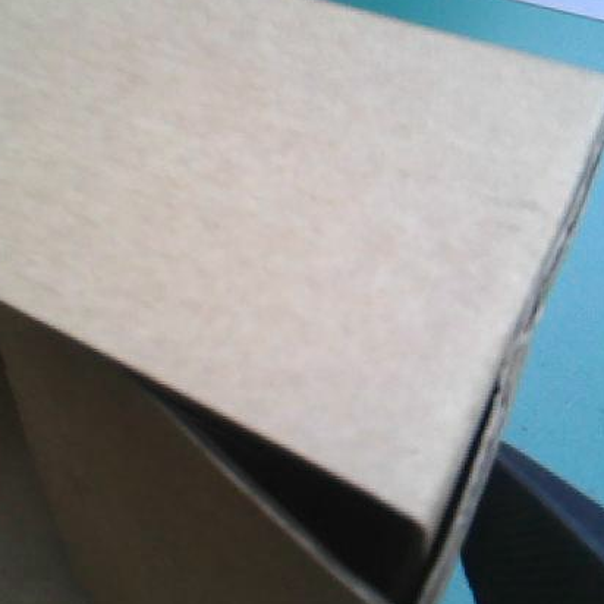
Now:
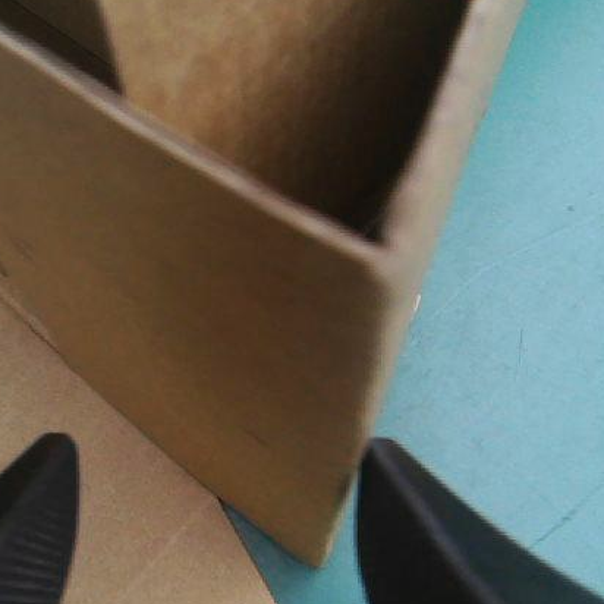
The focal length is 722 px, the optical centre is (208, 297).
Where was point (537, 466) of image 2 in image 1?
out of view
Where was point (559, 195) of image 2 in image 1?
[513, 411]
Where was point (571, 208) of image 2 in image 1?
[527, 422]
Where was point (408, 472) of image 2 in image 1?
on the gripper
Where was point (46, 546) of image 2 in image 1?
on the gripper
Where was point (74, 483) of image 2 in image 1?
on the gripper
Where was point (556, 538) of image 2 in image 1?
out of view
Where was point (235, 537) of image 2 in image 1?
out of view
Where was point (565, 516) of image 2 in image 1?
out of view
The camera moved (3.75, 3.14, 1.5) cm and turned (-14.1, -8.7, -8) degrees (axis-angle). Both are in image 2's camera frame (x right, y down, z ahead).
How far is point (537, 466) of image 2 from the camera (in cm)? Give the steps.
Match in image 1: out of view, so can't triangulate
Estimated depth ≈ 21.9 cm
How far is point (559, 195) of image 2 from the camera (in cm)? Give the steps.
Match in image 1: (513, 411)
Lens distortion: small
Without the rotation = (513, 411) rotated by (14.1, 8.7, 8) degrees = (638, 286)
Shift in y = 286 − 195 = 91 px
Pixels from centre = 286 − 297 = -11 px
Depth = (focal length × move down − pixels from centre × move ahead) / shift = (722 × 3.14 − (-11) × 1.5) / 91 = (2267.08 − (-16.5)) / 91 = 2283.58 / 91 = 25.1 cm
